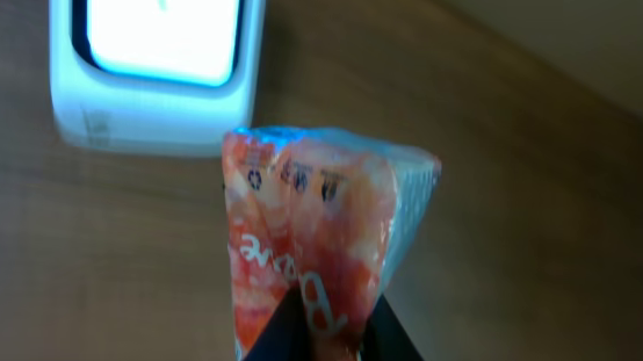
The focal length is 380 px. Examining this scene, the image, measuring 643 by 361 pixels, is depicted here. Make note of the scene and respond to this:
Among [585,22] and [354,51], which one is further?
[585,22]

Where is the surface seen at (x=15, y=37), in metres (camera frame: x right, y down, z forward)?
(-0.164, -0.077, 0.205)

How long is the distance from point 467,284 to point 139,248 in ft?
0.897

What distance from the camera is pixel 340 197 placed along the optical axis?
0.075 metres

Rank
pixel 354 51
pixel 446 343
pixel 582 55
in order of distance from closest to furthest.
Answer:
pixel 354 51, pixel 446 343, pixel 582 55

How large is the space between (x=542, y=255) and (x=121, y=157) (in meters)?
0.406

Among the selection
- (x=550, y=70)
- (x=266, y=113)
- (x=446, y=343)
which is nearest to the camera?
(x=266, y=113)

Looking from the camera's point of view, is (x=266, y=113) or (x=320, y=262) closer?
(x=320, y=262)

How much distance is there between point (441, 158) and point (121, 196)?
0.255m

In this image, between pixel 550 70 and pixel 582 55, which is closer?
pixel 582 55

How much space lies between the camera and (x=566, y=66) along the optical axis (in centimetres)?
40.6

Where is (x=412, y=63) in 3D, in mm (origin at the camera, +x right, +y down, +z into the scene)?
(82, -105, 330)

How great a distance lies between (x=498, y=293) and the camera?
361 millimetres

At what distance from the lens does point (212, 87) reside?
7.23 inches

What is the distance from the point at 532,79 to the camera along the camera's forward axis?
16.07 inches

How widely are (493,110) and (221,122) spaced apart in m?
0.295

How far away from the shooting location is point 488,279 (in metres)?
0.356

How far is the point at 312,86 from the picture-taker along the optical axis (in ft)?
0.930

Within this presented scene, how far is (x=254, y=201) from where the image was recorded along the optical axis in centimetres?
9.6

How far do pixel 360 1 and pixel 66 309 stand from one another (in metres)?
0.294

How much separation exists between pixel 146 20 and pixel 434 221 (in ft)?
0.865

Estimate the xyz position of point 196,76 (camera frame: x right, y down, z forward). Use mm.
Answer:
(-59, -49, 178)

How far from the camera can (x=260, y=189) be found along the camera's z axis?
0.308 feet
